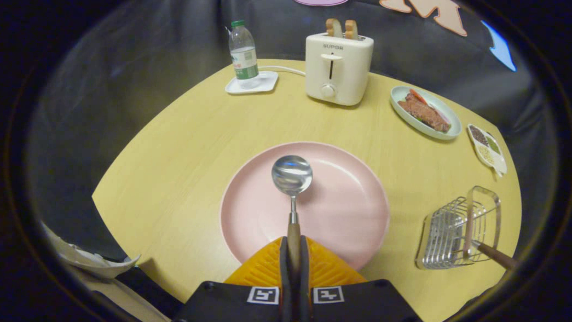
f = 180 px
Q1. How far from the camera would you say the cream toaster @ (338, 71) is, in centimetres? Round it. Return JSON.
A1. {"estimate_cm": 29}

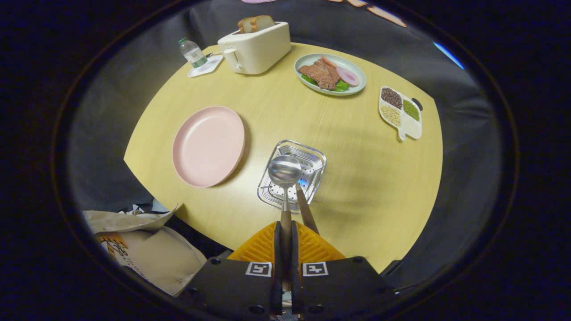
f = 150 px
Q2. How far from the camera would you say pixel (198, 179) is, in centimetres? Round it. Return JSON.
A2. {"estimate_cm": 30}

